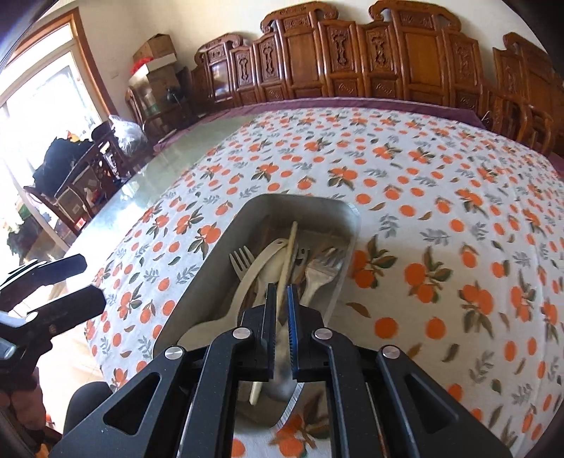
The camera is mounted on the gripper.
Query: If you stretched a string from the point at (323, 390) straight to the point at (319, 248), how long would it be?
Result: ~5.7 inches
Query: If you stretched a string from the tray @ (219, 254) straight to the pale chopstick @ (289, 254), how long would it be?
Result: ~2.8 inches
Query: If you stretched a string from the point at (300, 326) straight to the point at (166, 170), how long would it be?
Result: ~24.5 inches
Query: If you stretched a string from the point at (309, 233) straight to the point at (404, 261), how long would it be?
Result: ~4.4 inches
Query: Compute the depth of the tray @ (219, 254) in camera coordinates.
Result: ~8.1 inches
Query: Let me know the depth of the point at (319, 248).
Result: ~9.2 inches
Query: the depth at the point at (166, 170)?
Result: ~21.7 inches
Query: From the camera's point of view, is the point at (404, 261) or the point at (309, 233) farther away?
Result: the point at (309, 233)
